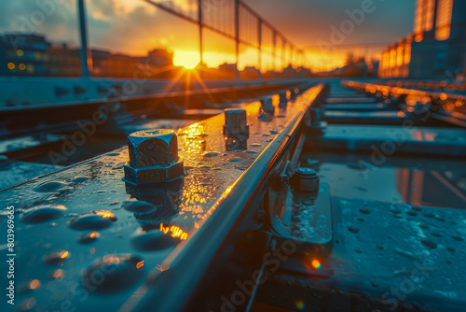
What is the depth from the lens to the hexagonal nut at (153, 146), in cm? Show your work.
Edges: (128, 148), (177, 148)
Physical size parallel to the image plane ≈ 3.5 cm
Size in pixels = 177 − 128 = 49 px
Focal length ≈ 440 px
Distance from the camera = focal length × physical size ÷ size in pixels = 440 × 3.5 ÷ 49 = 31.4 cm
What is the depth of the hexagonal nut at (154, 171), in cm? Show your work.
Edges: (124, 173), (184, 168)
Physical size parallel to the image plane ≈ 4.3 cm
Size in pixels = √((184 − 124)² + (173 − 168)²) = 60 px
Distance from the camera = focal length × physical size ÷ size in pixels = 440 × 4.3 ÷ 60 = 31.5 cm
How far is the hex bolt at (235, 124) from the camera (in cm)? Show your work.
Edges: (238, 108), (238, 139)
Physical size parallel to the image plane ≈ 3.7 cm
Size in pixels = 139 − 108 = 31 px
Distance from the camera = focal length × physical size ÷ size in pixels = 440 × 3.7 ÷ 31 = 52.5 cm
